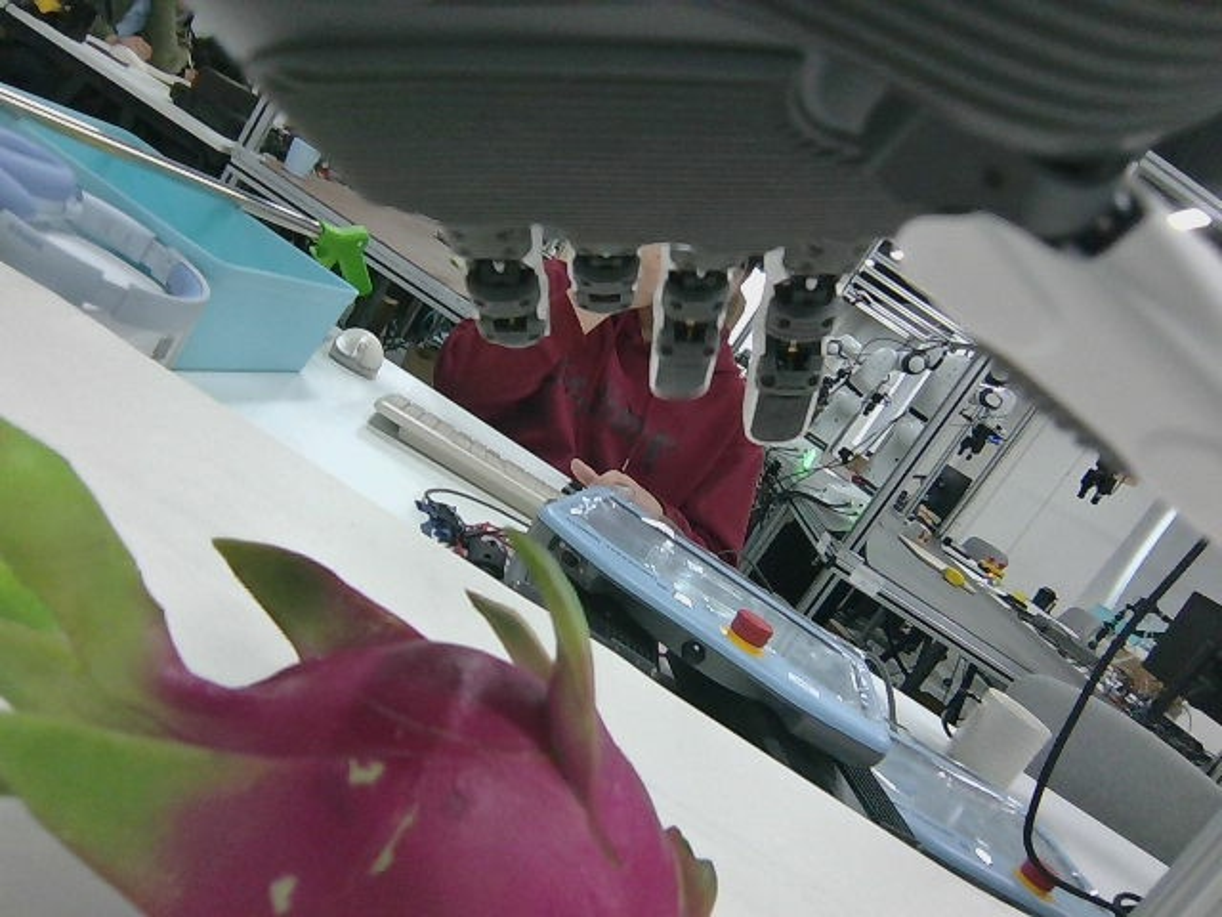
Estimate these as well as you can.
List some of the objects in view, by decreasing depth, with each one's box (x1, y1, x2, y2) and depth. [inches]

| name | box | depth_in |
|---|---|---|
| white computer mouse | [328, 329, 384, 378] | 41.5 |
| green plastic clip | [309, 224, 372, 296] | 41.4 |
| white cup | [949, 688, 1052, 789] | 39.7 |
| white keyboard | [374, 394, 559, 520] | 36.4 |
| light blue plastic bin | [0, 109, 357, 371] | 30.7 |
| white headphones | [0, 128, 210, 365] | 24.3 |
| pink dragon fruit | [0, 422, 716, 917] | 6.2 |

